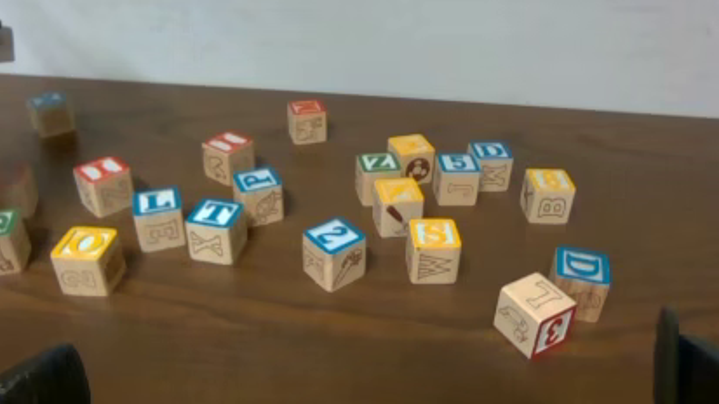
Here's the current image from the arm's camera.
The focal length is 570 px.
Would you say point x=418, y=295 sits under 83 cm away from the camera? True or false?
True
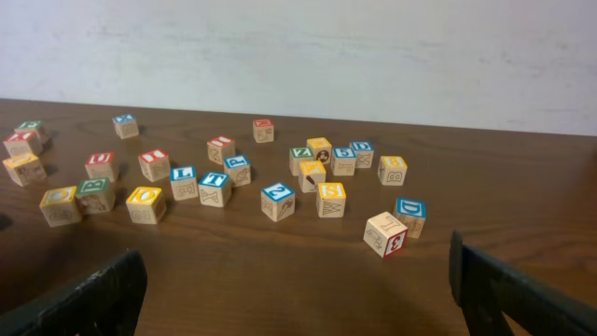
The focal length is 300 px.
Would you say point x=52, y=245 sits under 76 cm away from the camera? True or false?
True
